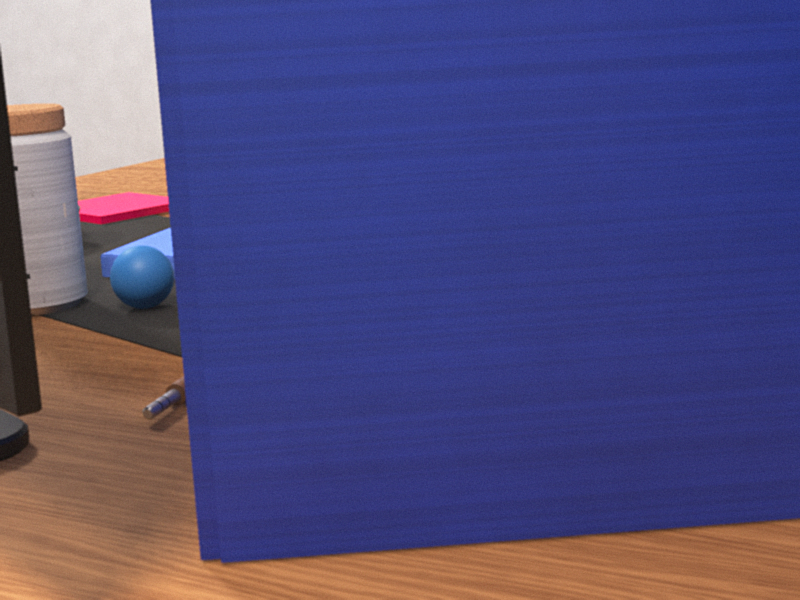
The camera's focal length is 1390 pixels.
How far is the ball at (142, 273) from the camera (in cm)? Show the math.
True size ≈ 3.9 cm
Edge pixels: (142, 245), (142, 308)
Apparent size = 308 - 245 = 63 px
Depth = focal length * true size / apparent size = 1390 * 3.9 / 63 = 86.0 cm
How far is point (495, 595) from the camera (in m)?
0.45
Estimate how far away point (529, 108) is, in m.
0.46
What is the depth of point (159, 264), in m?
0.86
